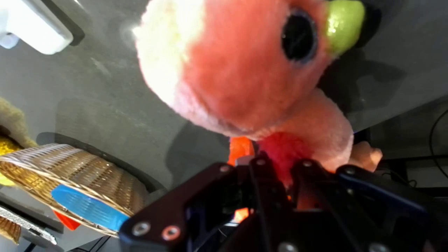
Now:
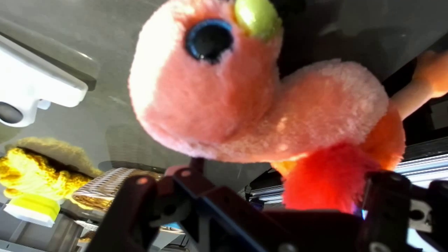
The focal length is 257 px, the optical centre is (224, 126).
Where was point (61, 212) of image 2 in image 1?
out of view
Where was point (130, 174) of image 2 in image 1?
[75, 153]
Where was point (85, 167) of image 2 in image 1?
[18, 134]
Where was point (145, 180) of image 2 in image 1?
on the gripper
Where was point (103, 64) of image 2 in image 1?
[102, 20]
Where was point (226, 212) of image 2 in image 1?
on the gripper
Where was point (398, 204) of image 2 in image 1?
on the gripper
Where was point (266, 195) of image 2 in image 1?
hidden
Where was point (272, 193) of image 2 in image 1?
hidden
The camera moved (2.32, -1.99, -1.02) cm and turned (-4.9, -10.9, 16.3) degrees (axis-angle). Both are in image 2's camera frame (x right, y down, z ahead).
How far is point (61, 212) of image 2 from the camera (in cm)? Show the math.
In image 1: out of view, so can't triangulate
Depth ≈ 100.3 cm
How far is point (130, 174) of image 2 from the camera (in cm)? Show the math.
In image 1: (75, 153)
Lens distortion: small
With the camera's turn undone = (75, 153) rotated by (4.9, 10.9, -16.3) degrees = (144, 160)
Parallax in x = 144 − 130 = 14 px
Pixels from centre = 144 − 224 = -80 px
Depth = (focal length × move right − pixels from centre × move ahead) / parallax = (257 × 2.32 − (-80) × (-1.02)) / 14 = (596.24 − 81.6) / 14 = 514.64 / 14 = 36.8 cm
